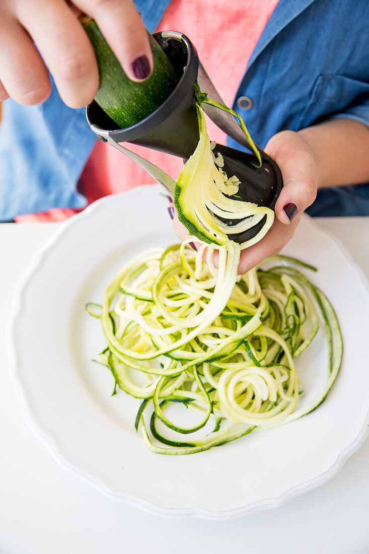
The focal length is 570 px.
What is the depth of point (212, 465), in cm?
48.5
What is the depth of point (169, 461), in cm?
48.8
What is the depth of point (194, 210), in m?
0.440
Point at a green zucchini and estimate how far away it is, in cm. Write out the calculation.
Pixel: (125, 89)
Edges: (83, 22), (155, 108)
Span in the image = sqrt((155 - 83)**2 + (108 - 22)**2) = 112 px
Physical span ~ 7.5 cm
Depth = focal length * physical span / span in the image = 570 * 7.5 / 112 = 38.2 cm
